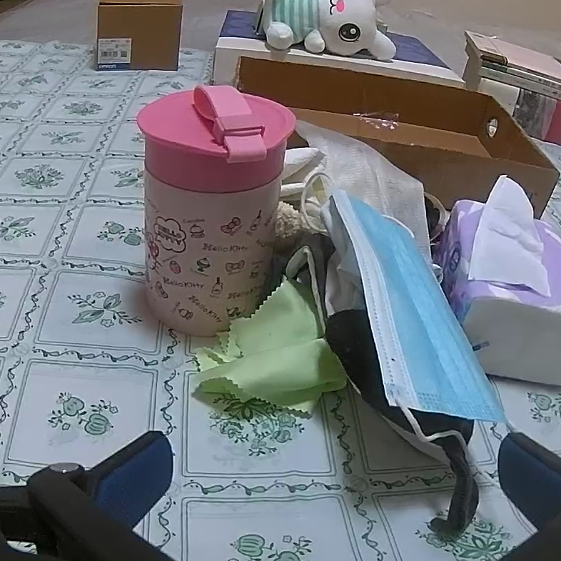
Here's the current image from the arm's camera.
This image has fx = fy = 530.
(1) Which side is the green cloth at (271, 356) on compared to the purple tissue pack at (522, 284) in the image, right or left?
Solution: left
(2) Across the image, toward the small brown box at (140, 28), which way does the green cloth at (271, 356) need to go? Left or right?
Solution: left
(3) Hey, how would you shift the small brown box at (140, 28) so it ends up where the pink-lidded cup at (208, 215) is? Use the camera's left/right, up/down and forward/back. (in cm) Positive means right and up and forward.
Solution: [+20.3, -34.1, -35.2]
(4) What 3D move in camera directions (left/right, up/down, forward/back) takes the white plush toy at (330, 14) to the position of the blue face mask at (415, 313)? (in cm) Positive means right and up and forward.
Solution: [+5.1, -39.8, -35.4]
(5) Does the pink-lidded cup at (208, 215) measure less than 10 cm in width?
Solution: yes
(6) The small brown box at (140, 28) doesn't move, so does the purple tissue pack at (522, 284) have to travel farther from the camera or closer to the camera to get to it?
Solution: farther
